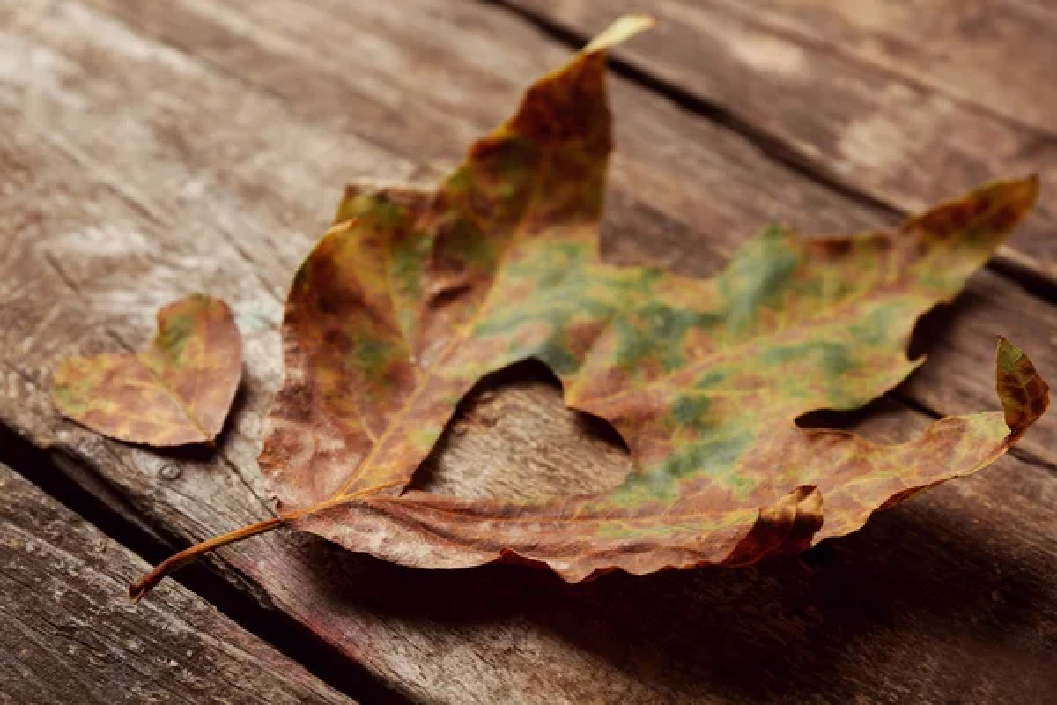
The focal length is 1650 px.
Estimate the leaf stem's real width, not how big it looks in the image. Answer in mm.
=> 2 mm.
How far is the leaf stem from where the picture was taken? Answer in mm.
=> 276 mm.
